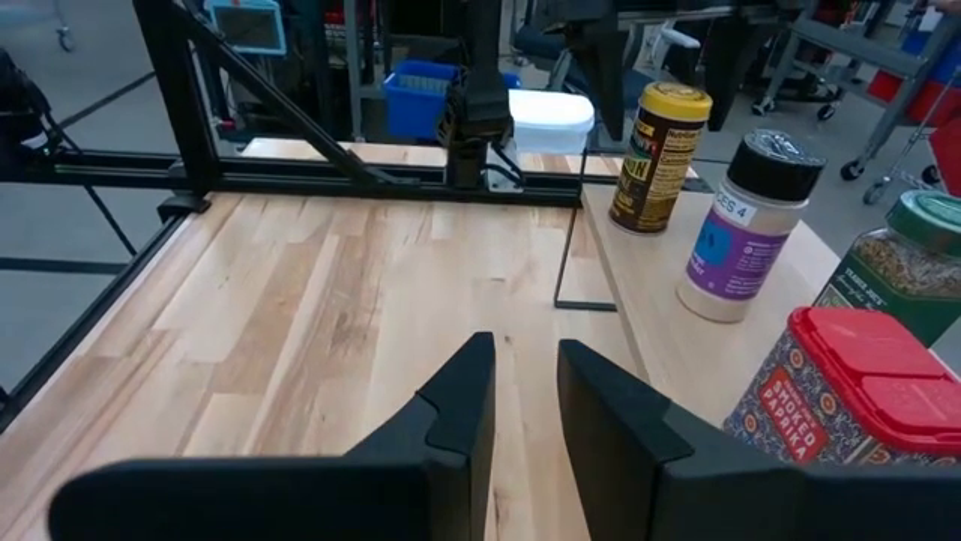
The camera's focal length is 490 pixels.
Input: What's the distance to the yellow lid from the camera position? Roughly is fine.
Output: About 33 centimetres
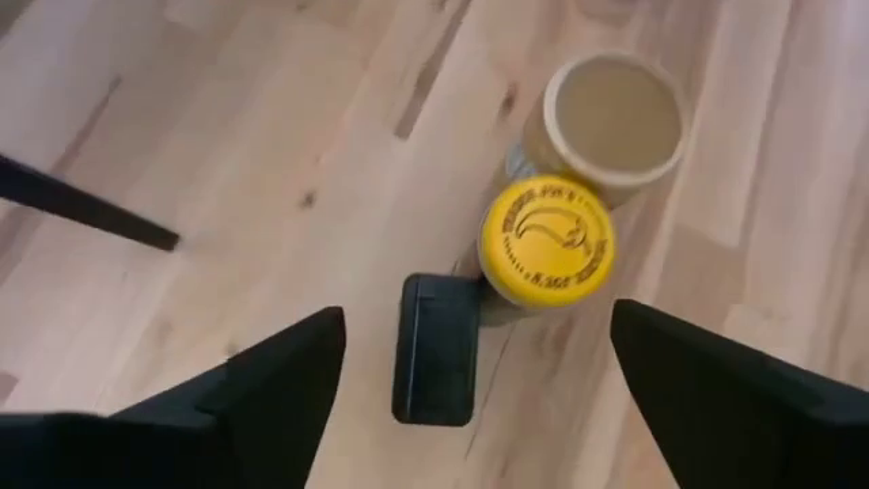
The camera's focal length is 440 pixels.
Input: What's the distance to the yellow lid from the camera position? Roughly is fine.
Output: About 16 centimetres
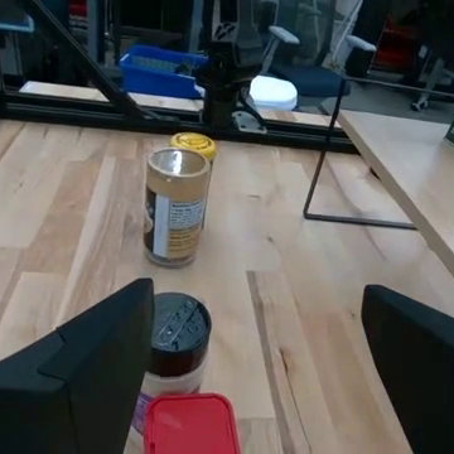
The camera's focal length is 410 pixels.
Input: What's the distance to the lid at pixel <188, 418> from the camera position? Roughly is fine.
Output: About 21 centimetres
